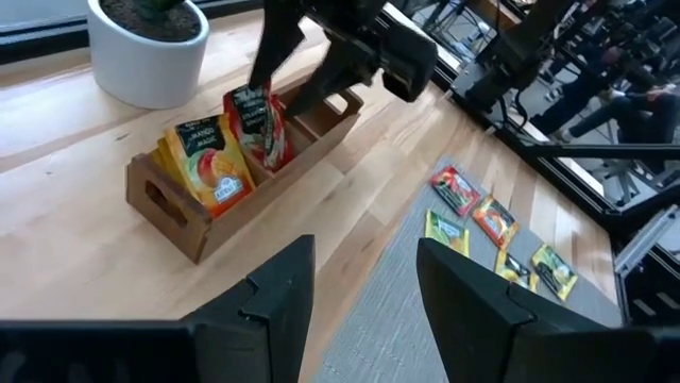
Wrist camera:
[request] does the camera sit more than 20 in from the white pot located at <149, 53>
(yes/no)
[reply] no
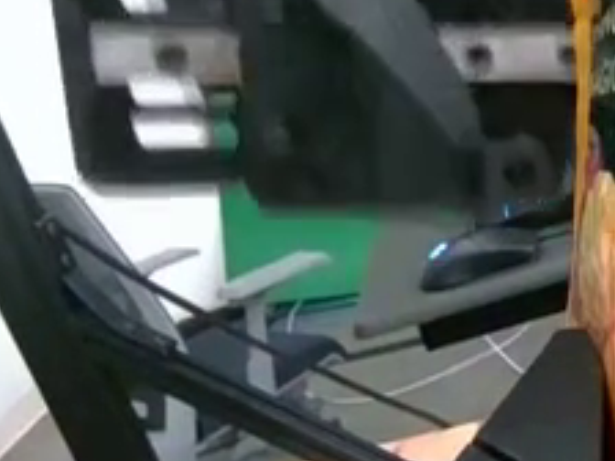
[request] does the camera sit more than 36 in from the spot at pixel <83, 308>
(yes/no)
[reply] no
